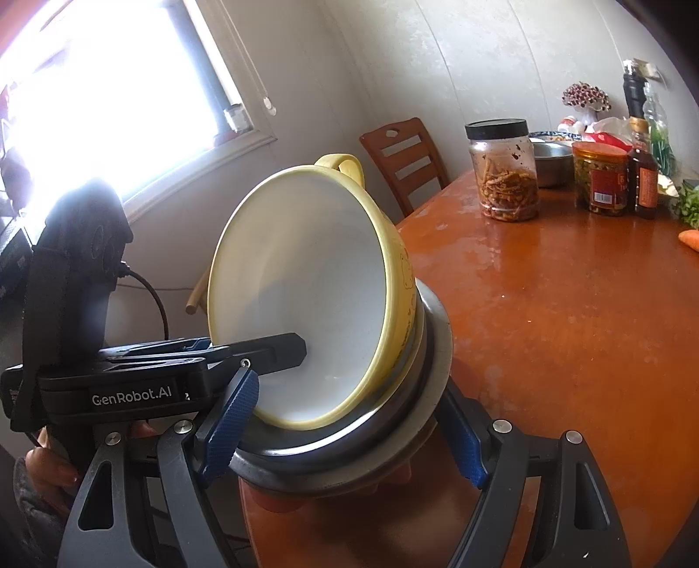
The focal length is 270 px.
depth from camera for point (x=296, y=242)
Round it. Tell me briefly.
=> The scene depth at point (x=296, y=242) is 14 cm.
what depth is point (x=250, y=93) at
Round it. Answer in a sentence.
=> In this image, the depth of point (x=250, y=93) is roughly 76 cm.
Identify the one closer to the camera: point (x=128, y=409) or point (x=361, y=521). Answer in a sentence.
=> Of point (x=128, y=409) and point (x=361, y=521), the camera is closer to point (x=128, y=409).
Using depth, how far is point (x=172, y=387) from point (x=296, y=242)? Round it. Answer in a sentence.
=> Measured point to point, point (x=172, y=387) and point (x=296, y=242) are 9 cm apart.
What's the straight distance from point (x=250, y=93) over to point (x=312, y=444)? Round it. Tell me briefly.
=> As the crow flies, point (x=250, y=93) to point (x=312, y=444) is 113 cm.
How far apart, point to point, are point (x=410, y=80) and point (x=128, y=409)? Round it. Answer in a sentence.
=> The segment joining point (x=410, y=80) and point (x=128, y=409) has a length of 142 cm.
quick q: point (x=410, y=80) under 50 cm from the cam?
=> no
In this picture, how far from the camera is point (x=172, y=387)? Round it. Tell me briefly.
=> Point (x=172, y=387) is at a depth of 8 cm.
